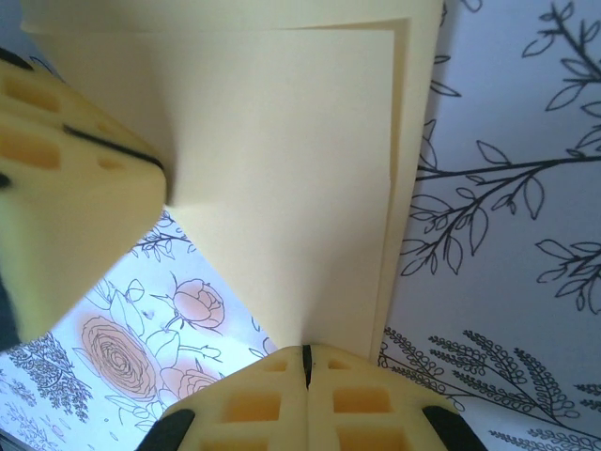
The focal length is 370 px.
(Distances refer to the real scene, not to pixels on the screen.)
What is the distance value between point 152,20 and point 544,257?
8.8 cm

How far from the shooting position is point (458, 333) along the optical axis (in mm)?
74

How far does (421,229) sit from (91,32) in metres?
0.085

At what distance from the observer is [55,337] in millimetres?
151

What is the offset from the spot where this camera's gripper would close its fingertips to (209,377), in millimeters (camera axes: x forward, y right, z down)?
(23, -31, 13)

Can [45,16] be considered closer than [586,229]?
No

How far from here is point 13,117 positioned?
64 millimetres

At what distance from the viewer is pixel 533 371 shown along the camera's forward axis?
71mm

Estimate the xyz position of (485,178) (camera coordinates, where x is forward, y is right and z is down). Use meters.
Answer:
(0.061, 0.031, -0.008)

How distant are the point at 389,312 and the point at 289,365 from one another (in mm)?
24

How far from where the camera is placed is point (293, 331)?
0.300 feet

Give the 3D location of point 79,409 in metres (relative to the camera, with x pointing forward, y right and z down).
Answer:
(0.169, -0.105, 0.086)

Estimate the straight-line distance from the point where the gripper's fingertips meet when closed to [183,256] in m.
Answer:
0.044

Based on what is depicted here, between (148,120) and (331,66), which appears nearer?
(331,66)

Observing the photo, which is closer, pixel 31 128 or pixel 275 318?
pixel 31 128

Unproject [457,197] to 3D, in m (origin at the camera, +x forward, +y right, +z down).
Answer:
(0.064, 0.027, -0.005)

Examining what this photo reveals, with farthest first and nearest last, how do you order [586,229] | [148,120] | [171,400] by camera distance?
[171,400] > [148,120] > [586,229]

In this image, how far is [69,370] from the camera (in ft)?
0.520

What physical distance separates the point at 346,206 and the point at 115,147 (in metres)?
0.051

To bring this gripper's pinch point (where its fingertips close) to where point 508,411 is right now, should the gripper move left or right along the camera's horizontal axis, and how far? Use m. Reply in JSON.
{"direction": "right", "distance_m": 0.042}

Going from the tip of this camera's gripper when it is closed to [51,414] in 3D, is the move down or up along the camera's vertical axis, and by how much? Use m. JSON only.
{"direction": "down", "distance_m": 0.062}

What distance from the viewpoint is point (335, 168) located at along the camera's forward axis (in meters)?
0.071

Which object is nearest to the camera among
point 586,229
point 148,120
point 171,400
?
point 586,229

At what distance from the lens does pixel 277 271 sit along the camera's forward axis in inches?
3.40

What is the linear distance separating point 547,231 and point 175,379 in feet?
0.388

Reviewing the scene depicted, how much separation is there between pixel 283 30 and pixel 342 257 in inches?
1.78

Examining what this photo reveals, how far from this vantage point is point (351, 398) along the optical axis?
0.233ft
